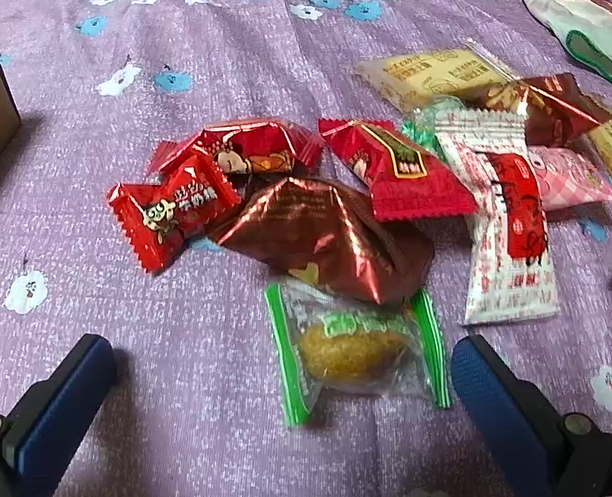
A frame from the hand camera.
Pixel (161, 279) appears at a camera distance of 12cm.
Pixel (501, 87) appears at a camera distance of 16cm.
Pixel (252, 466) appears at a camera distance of 10cm.
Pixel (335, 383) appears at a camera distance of 10cm.
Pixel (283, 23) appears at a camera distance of 21cm.
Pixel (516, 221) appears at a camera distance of 11cm.
